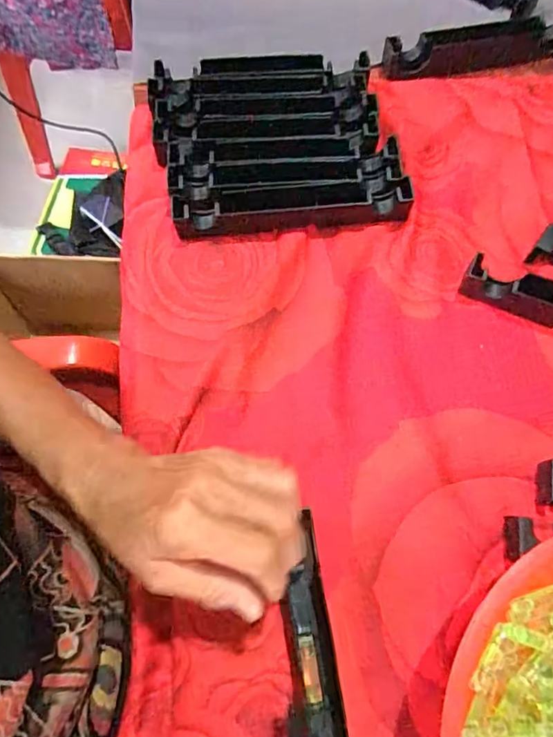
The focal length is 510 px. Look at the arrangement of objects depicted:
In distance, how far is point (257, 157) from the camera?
441mm

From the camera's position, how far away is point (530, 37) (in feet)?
1.673

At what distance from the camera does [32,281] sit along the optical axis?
0.838 meters

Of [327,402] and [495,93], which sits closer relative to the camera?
[327,402]

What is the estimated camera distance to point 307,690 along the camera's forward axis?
318 millimetres

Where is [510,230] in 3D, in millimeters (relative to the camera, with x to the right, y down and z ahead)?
(203, -120, 443)

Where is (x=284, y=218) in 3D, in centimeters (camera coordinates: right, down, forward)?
(0.7, -12.5, 43.2)

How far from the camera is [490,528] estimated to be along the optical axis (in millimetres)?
347

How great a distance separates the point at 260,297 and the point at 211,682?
27.1cm

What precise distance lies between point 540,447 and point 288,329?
204 mm

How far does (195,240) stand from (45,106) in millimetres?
1160

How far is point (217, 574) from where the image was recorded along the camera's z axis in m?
0.260

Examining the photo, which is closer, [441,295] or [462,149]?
[441,295]

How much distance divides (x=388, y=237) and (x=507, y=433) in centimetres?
18.5

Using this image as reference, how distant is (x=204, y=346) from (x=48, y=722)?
0.817 feet

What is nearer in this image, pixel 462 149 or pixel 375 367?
pixel 375 367

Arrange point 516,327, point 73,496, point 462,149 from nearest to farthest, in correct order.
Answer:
point 73,496
point 516,327
point 462,149

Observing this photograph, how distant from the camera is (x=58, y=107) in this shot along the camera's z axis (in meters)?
1.321

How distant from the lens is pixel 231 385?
1.251 ft

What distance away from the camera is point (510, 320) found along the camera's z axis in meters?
0.402

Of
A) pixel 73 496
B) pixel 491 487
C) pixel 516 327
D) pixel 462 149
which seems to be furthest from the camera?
pixel 462 149

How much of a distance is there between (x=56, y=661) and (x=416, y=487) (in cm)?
24.5

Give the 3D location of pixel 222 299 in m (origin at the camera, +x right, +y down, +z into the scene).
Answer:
(-0.043, -0.055, 0.414)
